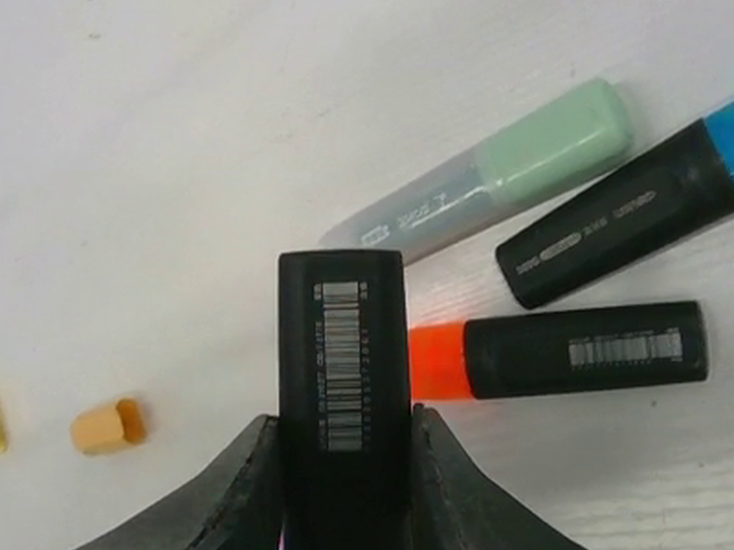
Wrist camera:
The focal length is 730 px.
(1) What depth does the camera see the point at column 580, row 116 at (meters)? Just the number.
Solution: 0.21
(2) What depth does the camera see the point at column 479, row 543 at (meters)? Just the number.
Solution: 0.08
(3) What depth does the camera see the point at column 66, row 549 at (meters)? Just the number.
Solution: 0.40
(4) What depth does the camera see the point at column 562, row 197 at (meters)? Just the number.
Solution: 0.23
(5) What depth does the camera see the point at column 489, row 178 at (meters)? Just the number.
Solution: 0.23
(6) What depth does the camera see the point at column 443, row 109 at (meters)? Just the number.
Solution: 0.26
